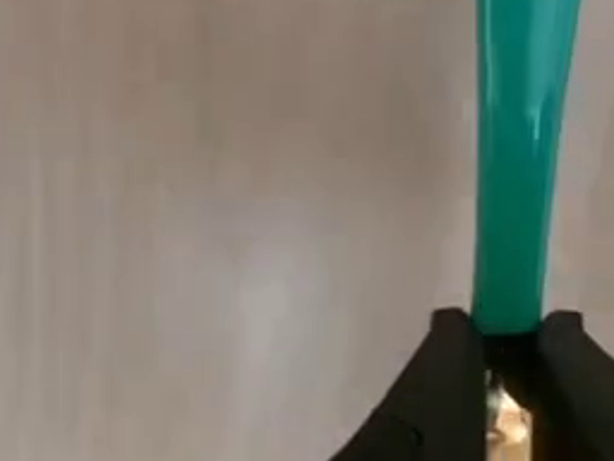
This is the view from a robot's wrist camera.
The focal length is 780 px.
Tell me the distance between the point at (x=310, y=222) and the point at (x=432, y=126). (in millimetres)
Around 26 millimetres
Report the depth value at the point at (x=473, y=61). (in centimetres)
Around 12.3 centimetres
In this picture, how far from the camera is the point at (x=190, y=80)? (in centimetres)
Around 11.8 centimetres
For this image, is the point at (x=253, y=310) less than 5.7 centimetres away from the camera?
No
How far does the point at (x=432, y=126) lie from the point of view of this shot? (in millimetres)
Around 127 millimetres
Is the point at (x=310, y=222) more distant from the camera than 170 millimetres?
No
